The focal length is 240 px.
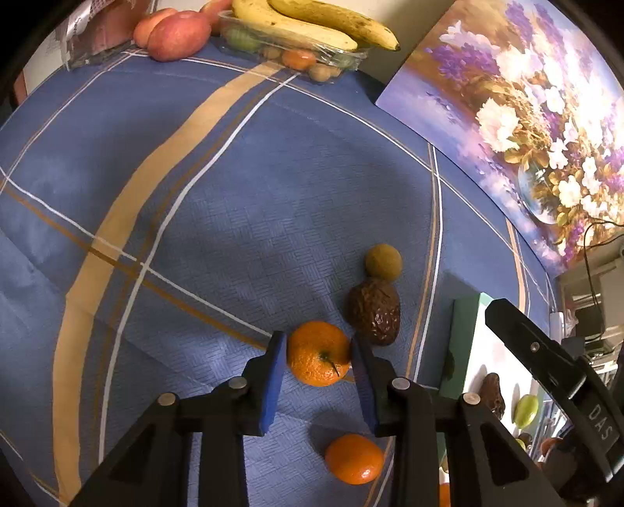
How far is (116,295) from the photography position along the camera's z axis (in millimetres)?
100

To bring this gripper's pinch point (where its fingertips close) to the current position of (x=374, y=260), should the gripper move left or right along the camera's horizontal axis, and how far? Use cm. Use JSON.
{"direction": "right", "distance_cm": 3.9}

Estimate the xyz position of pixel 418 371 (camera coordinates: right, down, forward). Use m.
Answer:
(0.080, 0.075, 0.162)

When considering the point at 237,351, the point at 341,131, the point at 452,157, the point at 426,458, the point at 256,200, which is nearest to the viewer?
the point at 426,458

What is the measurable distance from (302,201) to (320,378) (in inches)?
4.47

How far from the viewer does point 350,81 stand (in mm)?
241

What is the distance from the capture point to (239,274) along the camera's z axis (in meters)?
0.132

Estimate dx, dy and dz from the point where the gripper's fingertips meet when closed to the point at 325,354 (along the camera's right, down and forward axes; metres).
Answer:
(0.005, 0.005, -0.017)

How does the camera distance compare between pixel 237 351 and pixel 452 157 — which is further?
pixel 452 157

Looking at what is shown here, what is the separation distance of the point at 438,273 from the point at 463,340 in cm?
6.4

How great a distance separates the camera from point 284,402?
123 mm

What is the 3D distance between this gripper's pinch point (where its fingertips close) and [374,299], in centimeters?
4.0

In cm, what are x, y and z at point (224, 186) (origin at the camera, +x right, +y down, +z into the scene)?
(-6.0, -5.7, 14.1)

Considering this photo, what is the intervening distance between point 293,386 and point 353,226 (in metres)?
0.116

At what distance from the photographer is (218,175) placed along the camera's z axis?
0.141 meters

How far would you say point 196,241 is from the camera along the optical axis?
0.414 feet

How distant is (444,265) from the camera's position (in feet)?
0.652

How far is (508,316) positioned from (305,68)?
1.000 feet

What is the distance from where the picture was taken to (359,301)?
0.444ft

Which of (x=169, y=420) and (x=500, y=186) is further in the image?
(x=500, y=186)

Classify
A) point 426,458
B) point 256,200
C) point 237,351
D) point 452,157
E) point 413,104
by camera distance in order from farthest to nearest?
point 452,157, point 413,104, point 256,200, point 237,351, point 426,458

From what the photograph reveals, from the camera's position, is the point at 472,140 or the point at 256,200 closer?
the point at 256,200

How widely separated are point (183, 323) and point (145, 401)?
53 millimetres

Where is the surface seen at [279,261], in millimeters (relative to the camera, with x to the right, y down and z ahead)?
(-21, -8, 143)

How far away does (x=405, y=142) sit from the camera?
23.2 cm

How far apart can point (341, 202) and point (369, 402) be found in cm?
13.8

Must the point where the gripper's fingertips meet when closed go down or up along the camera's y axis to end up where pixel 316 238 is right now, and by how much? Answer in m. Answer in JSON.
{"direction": "up", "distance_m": 0.058}
